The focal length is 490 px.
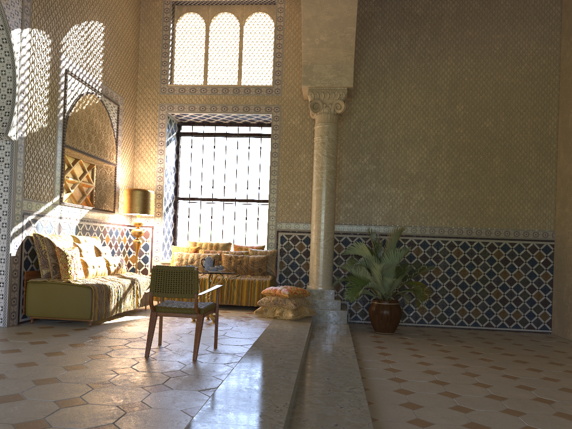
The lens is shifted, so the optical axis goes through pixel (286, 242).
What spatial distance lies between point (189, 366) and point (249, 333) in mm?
2583

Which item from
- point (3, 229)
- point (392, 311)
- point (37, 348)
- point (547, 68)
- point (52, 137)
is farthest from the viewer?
point (547, 68)

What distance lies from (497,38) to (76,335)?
11.8 m

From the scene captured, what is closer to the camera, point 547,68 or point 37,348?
point 37,348

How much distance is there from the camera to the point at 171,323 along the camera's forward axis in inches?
367

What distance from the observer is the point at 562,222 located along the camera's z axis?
466 inches

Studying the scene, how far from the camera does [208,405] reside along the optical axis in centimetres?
463

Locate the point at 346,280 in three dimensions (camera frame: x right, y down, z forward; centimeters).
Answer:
(154, 99, 1267)

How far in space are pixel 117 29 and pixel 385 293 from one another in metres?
8.95

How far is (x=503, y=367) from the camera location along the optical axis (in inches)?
326

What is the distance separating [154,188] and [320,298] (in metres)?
5.33

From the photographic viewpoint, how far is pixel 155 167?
43.2ft

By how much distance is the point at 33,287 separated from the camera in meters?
8.56

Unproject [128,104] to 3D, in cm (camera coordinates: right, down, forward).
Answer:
(-406, -355, 1272)

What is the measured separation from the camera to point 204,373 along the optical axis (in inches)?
226

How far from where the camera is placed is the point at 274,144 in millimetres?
12891

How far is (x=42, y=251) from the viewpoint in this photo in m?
8.82

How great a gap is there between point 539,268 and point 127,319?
9766 millimetres

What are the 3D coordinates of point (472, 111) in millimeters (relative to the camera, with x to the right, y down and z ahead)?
(4693, -3278, 12459)

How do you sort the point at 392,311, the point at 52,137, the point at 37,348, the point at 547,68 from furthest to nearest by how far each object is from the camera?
1. the point at 547,68
2. the point at 392,311
3. the point at 52,137
4. the point at 37,348

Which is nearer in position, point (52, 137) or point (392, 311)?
point (52, 137)

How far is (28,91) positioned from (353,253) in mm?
7404

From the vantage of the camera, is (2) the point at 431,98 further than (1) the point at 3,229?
Yes
